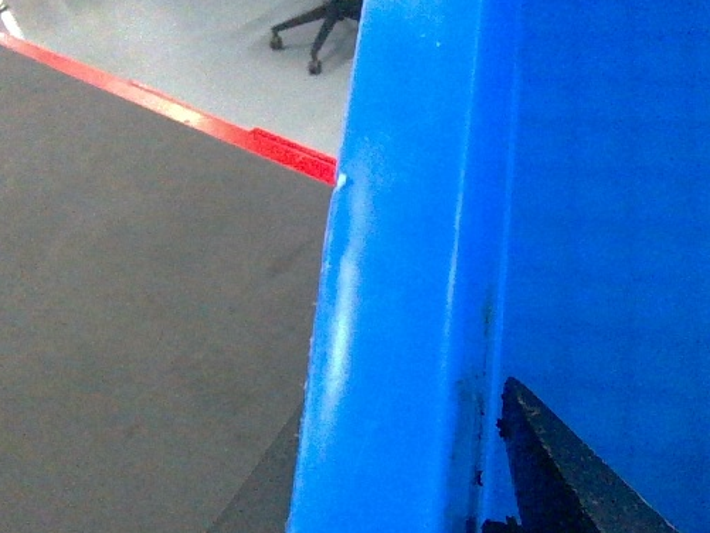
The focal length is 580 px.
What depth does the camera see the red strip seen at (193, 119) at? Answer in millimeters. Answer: 754 millimeters.
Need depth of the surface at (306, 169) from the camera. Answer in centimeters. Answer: 59.4 centimeters.
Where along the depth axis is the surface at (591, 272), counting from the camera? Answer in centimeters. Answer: 21.0 centimeters.
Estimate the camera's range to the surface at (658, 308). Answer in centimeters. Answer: 20.2 centimeters.
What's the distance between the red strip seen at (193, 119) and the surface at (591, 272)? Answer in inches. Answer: 25.6 inches.
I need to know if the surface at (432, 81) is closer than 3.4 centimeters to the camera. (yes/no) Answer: No.
